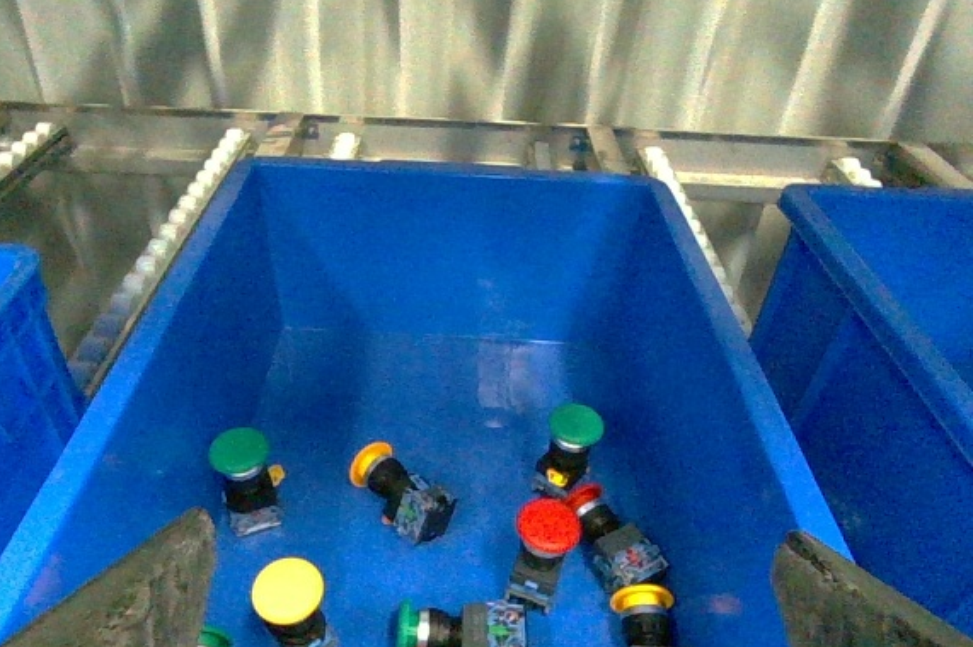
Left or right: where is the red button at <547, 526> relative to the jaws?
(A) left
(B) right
B
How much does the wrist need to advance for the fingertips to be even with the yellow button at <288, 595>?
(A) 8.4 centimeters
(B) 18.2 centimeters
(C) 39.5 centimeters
B
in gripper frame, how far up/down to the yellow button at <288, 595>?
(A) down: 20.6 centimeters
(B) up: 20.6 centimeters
A
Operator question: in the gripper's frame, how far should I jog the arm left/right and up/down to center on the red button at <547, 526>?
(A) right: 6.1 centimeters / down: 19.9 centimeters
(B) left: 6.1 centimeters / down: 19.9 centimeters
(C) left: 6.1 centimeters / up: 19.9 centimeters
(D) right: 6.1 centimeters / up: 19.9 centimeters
A
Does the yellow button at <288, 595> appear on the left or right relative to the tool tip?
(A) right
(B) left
B
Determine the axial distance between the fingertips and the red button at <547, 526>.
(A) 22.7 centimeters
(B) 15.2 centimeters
A
